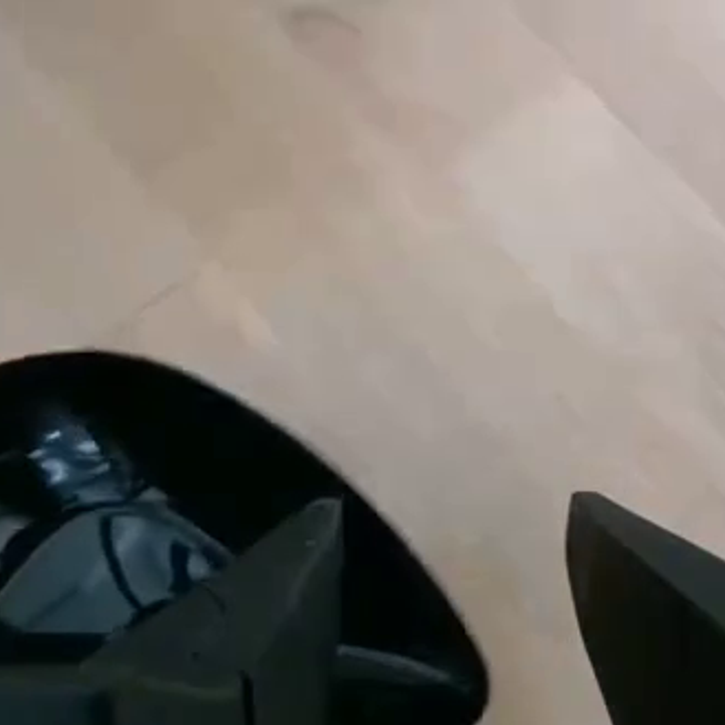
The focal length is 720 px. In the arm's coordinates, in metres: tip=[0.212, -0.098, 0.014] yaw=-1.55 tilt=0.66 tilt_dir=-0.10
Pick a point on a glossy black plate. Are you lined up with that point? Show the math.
Glossy black plate: at (69, 521)
Going straight down, the gripper lands at: (425, 540)
Offset right in the image ≈ -0.064 m
Offset up in the image ≈ 0.002 m
Image right, in the arm's axes = (cos(yaw), sin(yaw)) = (cos(-1.55), sin(-1.55)) = (0.021, -1.000)
Image up, in the arm's axes = (-sin(yaw), cos(yaw)) = (1.000, 0.021)
Move = offset right × image right + offset up × image up = -0.064 × (0.021, -1.000) + 0.002 × (1.000, 0.021) = (0.001, 0.064) m
Goal = tip + move = (0.212, -0.098) + (0.001, 0.064) = (0.213, -0.034) m
Length of the move = √(0.001² + 0.064²) = 0.064 m
Lined up (within 0.02 m)? 0.064 ≥ 0.02, so no
